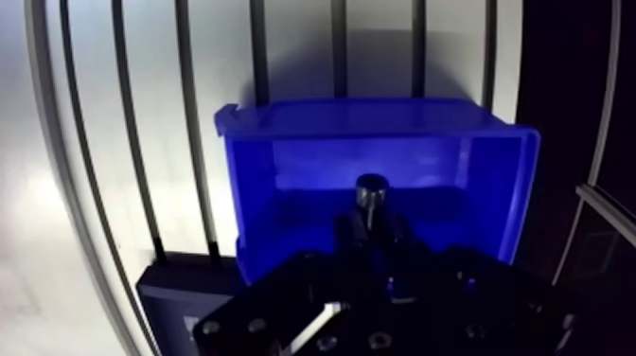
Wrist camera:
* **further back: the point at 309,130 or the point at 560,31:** The point at 560,31
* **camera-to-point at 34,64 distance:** 21.3 centimeters
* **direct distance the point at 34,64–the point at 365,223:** 26.5 centimeters
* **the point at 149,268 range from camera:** 28.2 centimeters
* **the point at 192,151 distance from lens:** 25.0 centimeters
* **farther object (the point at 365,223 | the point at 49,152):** The point at 49,152
